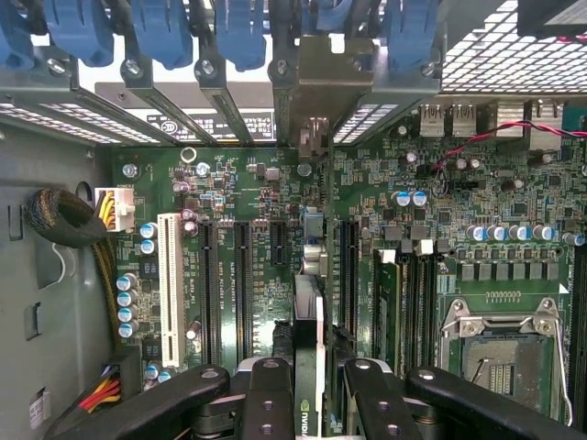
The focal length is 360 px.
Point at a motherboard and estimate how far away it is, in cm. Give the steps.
Position in the image: (451, 261)
Opposite edges: (117, 239), (575, 274)
Span in the image = sqrt((575 - 117)^2 + (274 - 239)^2) = 459 px
Real span ≈ 27.6 cm
Depth = focal length * real span / span in the image = 360 * 27.6 / 459 = 21.6 cm
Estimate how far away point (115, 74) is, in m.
0.100
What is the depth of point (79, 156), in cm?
18.5
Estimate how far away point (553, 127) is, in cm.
18.3
